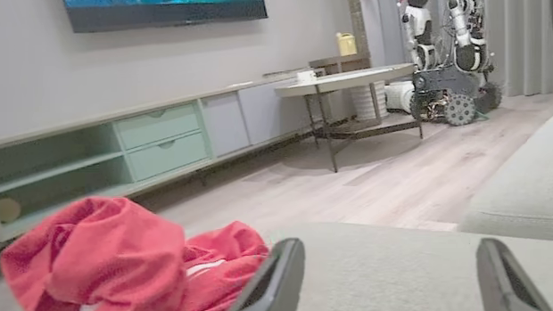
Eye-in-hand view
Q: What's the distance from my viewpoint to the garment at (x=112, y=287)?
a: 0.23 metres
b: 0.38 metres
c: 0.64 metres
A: b
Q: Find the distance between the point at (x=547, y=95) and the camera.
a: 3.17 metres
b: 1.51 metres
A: a
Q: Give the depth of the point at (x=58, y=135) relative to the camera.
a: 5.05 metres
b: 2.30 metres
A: b
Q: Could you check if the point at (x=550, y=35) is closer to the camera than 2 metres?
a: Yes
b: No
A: b
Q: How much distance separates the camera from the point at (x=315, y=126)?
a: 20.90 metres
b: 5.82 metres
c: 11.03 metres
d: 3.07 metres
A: d
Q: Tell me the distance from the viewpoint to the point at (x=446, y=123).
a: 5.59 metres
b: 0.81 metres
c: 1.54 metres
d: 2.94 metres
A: d
